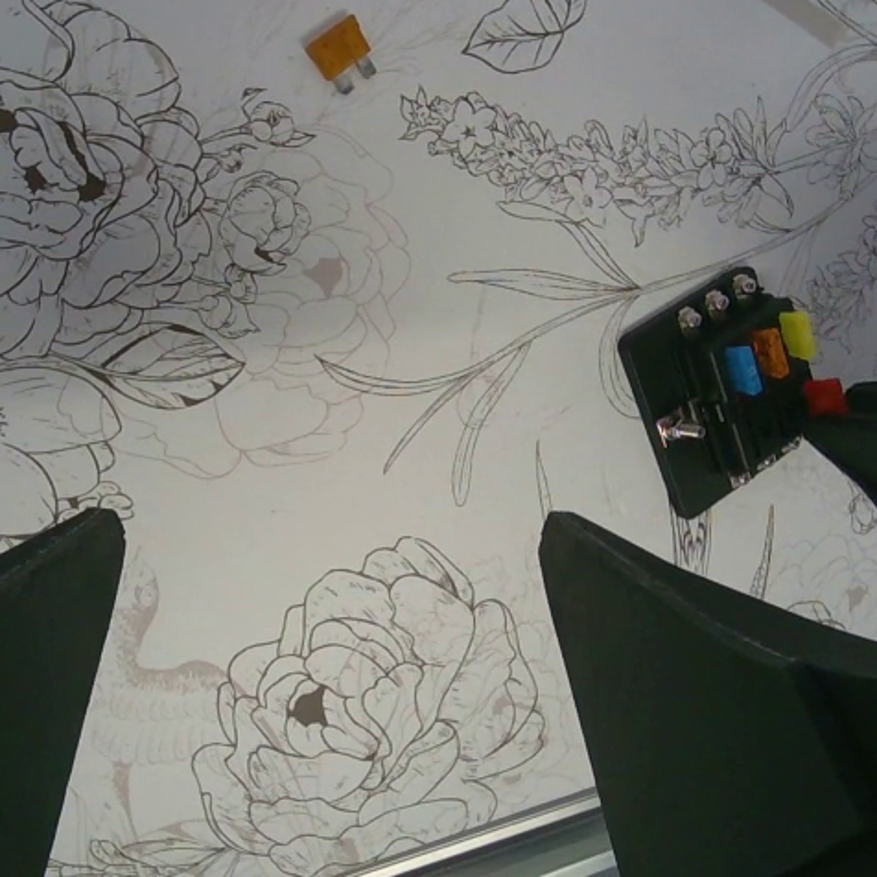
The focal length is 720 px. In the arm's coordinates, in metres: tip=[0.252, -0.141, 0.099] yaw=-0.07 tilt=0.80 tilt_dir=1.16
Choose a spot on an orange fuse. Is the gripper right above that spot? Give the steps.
Orange fuse: at (339, 48)
Spot straight below the gripper: (226, 455)
Error right in the picture ≈ 0.039 m
Error up in the picture ≈ 0.130 m
Picture right, in the arm's axes = (cos(yaw), sin(yaw)) = (cos(-0.07), sin(-0.07)) = (0.998, -0.070)
Picture up, in the arm's axes = (-sin(yaw), cos(yaw)) = (0.070, 0.998)
Move = error right × picture right + error up × picture up = 0.039 × (0.998, -0.070) + 0.130 × (0.070, 0.998) = (0.048, 0.127) m
Goal = tip + move = (0.252, -0.141) + (0.048, 0.127) = (0.300, -0.014) m
Distance to move = √(0.048² + 0.127²) = 0.136 m
Lined up (within 0.02 m)? 0.136 ≥ 0.02, so no
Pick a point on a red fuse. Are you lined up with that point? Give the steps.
Red fuse: at (826, 393)
Spot straight below the gripper: (226, 455)
Error right in the picture ≈ 0.234 m
Error up in the picture ≈ 0.015 m
Picture right, in the arm's axes = (cos(yaw), sin(yaw)) = (cos(-0.07), sin(-0.07)) = (0.998, -0.070)
Picture up, in the arm's axes = (-sin(yaw), cos(yaw)) = (0.070, 0.998)
Move = error right × picture right + error up × picture up = 0.234 × (0.998, -0.070) + 0.015 × (0.070, 0.998) = (0.235, -0.001) m
Goal = tip + move = (0.252, -0.141) + (0.235, -0.001) = (0.487, -0.142) m
Distance to move = √(0.235² + (-0.001)²) = 0.235 m
Lined up (within 0.02 m)? 0.235 ≥ 0.02, so no
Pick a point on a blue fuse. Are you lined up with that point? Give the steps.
Blue fuse: at (739, 360)
Spot straight below the gripper: (226, 455)
Error right in the picture ≈ 0.189 m
Error up in the picture ≈ 0.029 m
Picture right, in the arm's axes = (cos(yaw), sin(yaw)) = (cos(-0.07), sin(-0.07)) = (0.998, -0.070)
Picture up, in the arm's axes = (-sin(yaw), cos(yaw)) = (0.070, 0.998)
Move = error right × picture right + error up × picture up = 0.189 × (0.998, -0.070) + 0.029 × (0.070, 0.998) = (0.191, 0.016) m
Goal = tip + move = (0.252, -0.141) + (0.191, 0.016) = (0.443, -0.125) m
Distance to move = √(0.191² + 0.016²) = 0.192 m
Lined up (within 0.02 m)? 0.192 ≥ 0.02, so no
